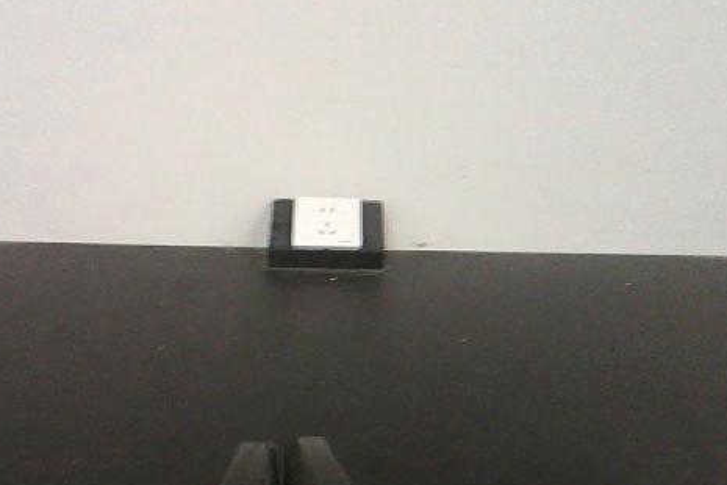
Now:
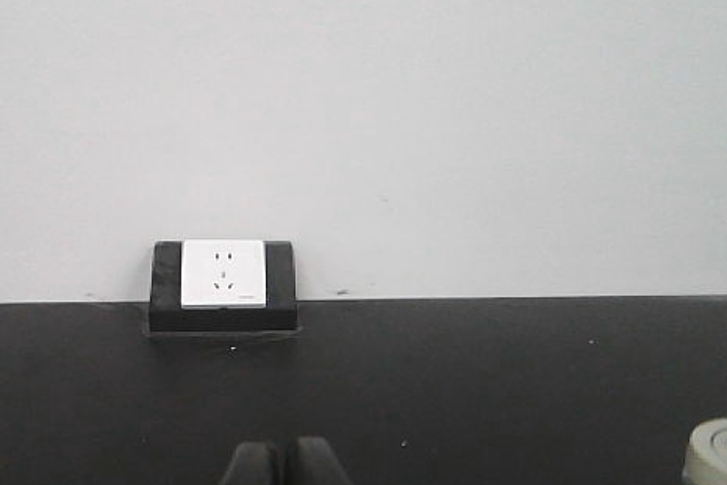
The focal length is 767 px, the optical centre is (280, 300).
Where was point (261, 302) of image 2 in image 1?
[356, 245]
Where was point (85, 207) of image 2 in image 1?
[219, 168]
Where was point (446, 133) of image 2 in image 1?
[514, 114]
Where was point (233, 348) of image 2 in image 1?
[333, 279]
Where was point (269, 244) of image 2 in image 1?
[365, 202]
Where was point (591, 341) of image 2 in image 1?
[628, 286]
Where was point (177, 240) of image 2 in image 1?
[291, 197]
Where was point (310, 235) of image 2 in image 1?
[398, 195]
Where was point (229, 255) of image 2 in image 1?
[332, 210]
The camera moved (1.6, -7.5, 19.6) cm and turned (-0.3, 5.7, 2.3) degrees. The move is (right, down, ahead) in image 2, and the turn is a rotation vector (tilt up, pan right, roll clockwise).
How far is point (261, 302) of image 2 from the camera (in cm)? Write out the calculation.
Match in image 1: (356, 245)
Lens distortion: small
Corrected for the turn = (356, 245) rotated by (0.3, -5.7, -2.3) degrees = (277, 240)
Disparity in y = 240 − 302 = -62 px
Pixels from centre = 240 − 300 = -60 px
Depth = (focal length × move down − pixels from centre × move ahead) / disparity = (767 × (-7.5) − (-60) × 19.6) / (-62) = (-5752.5 − (-1176)) / (-62) = -4576.5 / (-62) = 73.8 cm
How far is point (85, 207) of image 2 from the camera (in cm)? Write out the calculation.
Match in image 1: (219, 168)
Lens distortion: small
Corrected for the turn = (219, 168) rotated by (0.3, -5.7, -2.3) degrees = (136, 166)
Disparity in x = 136 − 85 = 51 px
Pixels from centre = 136 − 280 = -144 px
Depth = (focal length × move right − pixels from centre × move ahead) / disparity = (767 × 1.6 − (-144) × 19.6) / 51 = (1227.2 − (-2822.4)) / 51 = 4049.6 / 51 = 79.4 cm
